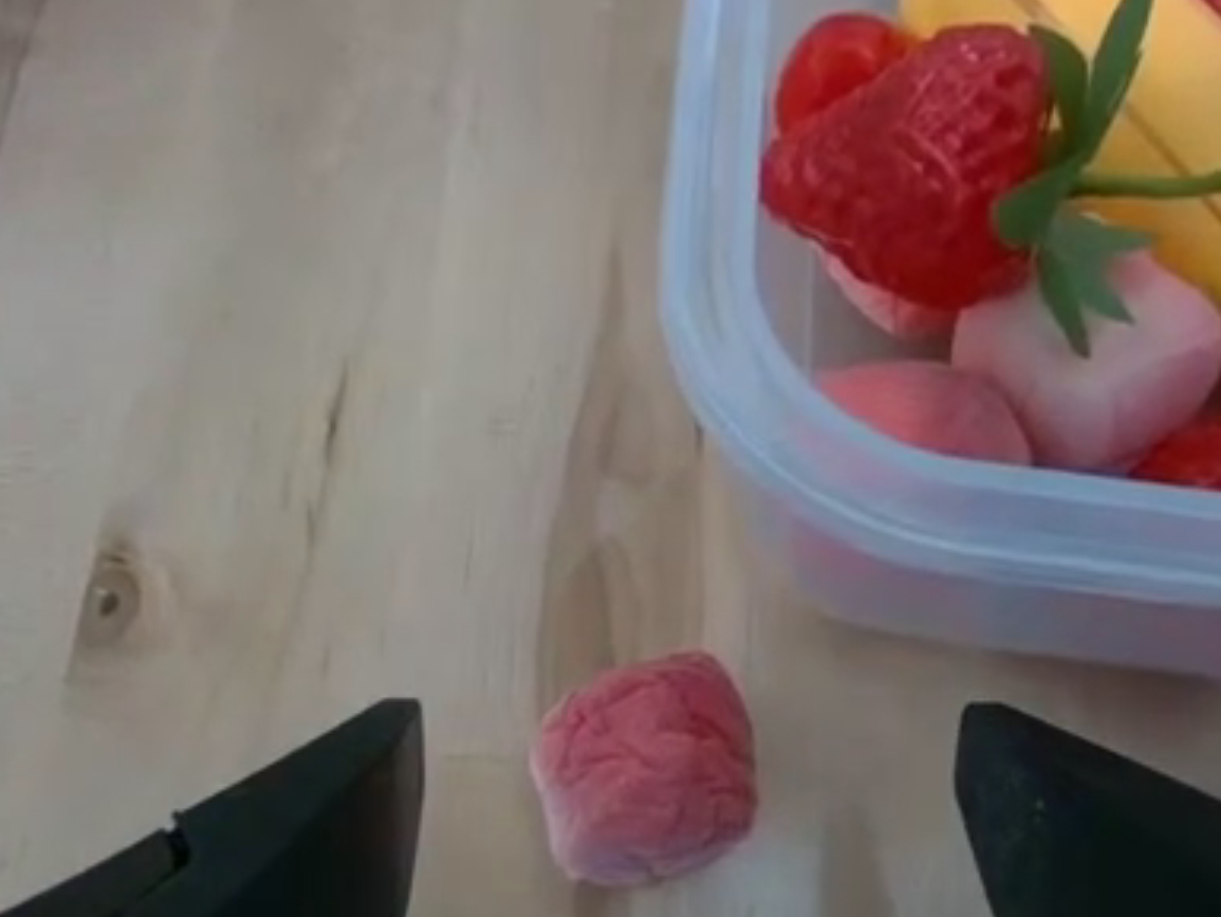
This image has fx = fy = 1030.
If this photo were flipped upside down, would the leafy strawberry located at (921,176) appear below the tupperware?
Yes.
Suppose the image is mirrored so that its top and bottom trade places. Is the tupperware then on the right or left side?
Right.
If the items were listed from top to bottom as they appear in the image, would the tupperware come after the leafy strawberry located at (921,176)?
Yes.
